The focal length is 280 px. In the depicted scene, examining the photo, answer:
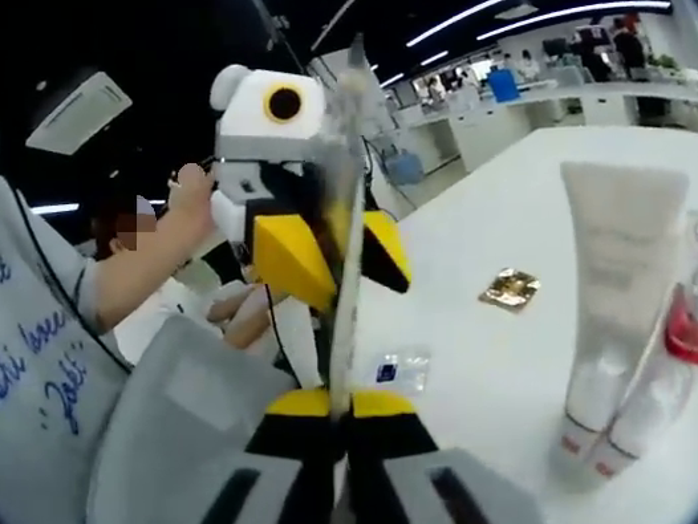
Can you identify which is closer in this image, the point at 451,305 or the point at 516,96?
the point at 451,305

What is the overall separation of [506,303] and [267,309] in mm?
703

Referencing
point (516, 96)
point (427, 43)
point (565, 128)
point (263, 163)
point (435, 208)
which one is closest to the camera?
point (263, 163)

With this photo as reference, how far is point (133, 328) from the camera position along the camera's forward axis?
2.057 feet

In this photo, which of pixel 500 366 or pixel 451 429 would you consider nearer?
pixel 451 429

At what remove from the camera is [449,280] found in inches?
14.47

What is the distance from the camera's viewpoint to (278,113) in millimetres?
157

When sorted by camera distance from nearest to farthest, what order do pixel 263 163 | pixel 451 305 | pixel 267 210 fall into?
pixel 267 210 → pixel 263 163 → pixel 451 305

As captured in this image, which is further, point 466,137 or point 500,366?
point 466,137

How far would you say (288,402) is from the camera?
8.8 cm

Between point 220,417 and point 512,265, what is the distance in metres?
0.385

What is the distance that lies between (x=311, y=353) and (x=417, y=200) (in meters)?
2.721

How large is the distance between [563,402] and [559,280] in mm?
158

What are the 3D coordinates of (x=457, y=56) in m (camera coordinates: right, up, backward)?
(2.052, 3.859, -3.891)

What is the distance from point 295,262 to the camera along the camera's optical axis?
99 mm

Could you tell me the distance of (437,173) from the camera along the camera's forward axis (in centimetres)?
338.4

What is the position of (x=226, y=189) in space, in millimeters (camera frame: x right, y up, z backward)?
(-64, 38, -133)

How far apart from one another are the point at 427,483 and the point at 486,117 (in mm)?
2899

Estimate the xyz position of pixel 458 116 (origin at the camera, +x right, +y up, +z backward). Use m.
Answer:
(1.151, 1.525, -2.471)

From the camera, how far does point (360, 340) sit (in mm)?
346

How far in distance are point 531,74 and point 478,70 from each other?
3.616 feet

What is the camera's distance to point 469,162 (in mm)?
2703

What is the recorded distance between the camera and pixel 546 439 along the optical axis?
0.135 meters
